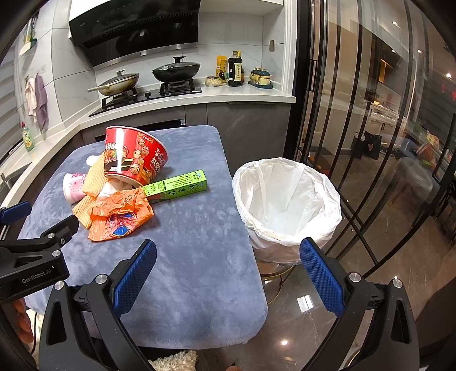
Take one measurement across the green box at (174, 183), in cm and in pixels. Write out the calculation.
Actual size ≈ 4.1 cm
Endpoints: (172, 177), (178, 196)
Apparent size = √((178 - 172)² + (196 - 177)²) = 20 px
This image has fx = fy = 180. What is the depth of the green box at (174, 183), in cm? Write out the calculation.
Distance from the camera = focal length · actual size / apparent size = 180 · 4.1 / 20 = 36.9 cm
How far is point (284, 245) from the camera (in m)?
0.303
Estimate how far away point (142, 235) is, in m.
0.292
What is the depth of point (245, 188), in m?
0.441
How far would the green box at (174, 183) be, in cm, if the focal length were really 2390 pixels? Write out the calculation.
Distance from the camera = focal length · actual size / apparent size = 2390 · 4.1 / 20 = 489.9 cm
